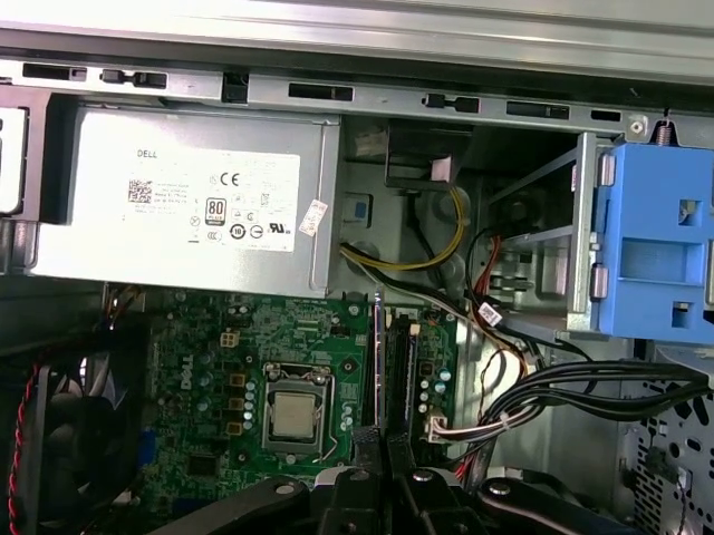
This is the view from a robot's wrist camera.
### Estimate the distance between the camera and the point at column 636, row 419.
About 233 millimeters.

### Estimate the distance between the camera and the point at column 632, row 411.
About 232 millimeters.

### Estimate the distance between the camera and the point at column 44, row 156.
About 183 millimeters.

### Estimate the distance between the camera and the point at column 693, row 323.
About 181 millimeters.

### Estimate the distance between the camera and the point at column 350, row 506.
About 91 millimeters.

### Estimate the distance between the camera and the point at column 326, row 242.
About 193 millimeters.

